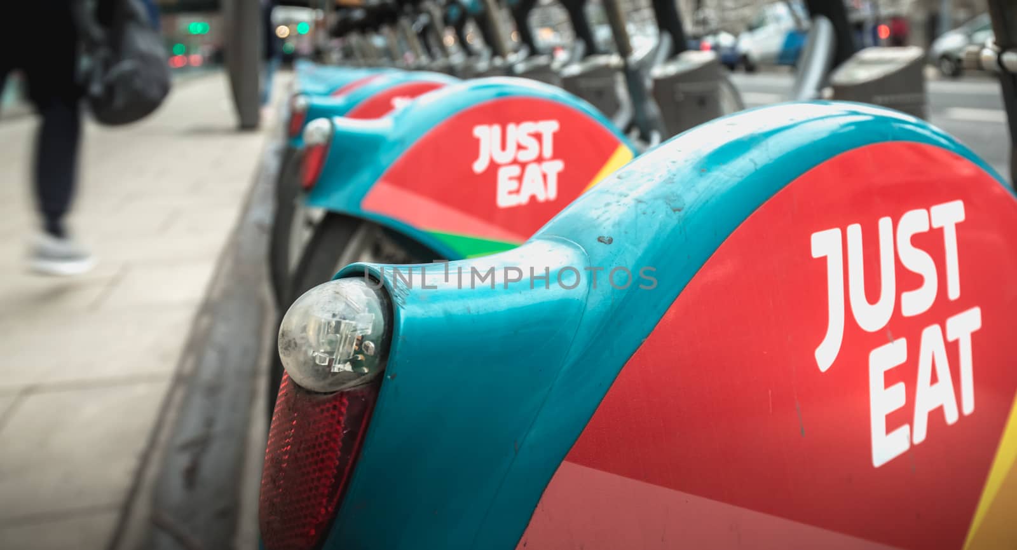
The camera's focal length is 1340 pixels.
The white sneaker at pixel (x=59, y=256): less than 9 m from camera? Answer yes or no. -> yes
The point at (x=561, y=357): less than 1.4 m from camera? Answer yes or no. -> no
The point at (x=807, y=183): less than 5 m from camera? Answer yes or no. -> yes
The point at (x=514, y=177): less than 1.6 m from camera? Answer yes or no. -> no
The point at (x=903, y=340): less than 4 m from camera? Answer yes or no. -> yes
